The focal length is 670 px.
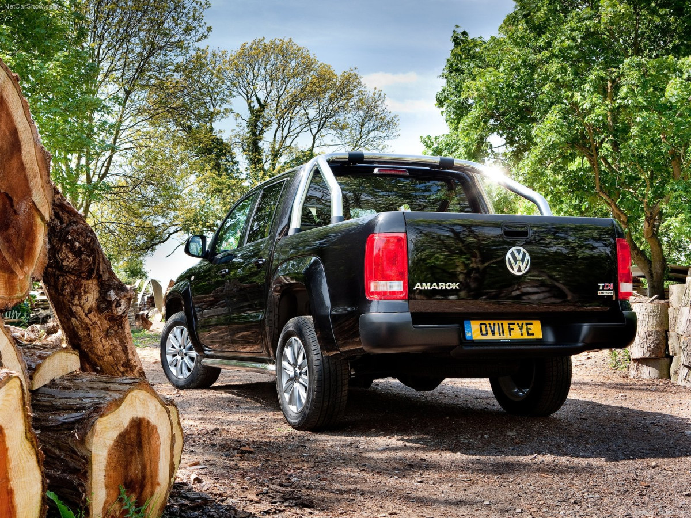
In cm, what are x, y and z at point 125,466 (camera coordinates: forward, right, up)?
(256, -84, -79)

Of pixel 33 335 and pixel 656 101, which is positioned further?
pixel 656 101

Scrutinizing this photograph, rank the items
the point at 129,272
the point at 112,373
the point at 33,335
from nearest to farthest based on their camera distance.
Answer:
1. the point at 112,373
2. the point at 33,335
3. the point at 129,272

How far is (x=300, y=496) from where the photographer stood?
3.32 metres

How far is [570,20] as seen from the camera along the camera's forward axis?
1956 centimetres

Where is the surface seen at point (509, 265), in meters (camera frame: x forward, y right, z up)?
(4.26, 1.04, -0.04)

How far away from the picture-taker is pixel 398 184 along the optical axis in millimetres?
5781

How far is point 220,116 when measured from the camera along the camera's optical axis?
101ft

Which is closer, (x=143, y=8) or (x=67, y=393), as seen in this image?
(x=67, y=393)

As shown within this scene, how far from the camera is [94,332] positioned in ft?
12.5

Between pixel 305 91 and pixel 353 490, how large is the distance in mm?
30065

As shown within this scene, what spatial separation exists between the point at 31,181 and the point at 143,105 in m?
24.4

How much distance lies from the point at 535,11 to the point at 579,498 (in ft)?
68.6

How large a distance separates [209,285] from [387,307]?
9.95ft

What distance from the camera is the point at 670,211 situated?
1755cm

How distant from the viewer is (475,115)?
20.8m

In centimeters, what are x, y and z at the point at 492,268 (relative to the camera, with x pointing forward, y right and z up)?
(422, 92, -6)

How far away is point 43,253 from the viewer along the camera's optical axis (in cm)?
278

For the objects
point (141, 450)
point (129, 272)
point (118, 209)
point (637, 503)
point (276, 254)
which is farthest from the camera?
point (129, 272)

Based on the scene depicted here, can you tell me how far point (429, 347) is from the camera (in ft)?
13.4

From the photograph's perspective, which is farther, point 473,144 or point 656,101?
point 473,144

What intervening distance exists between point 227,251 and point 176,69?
2084 cm

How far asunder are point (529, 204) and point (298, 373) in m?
15.7
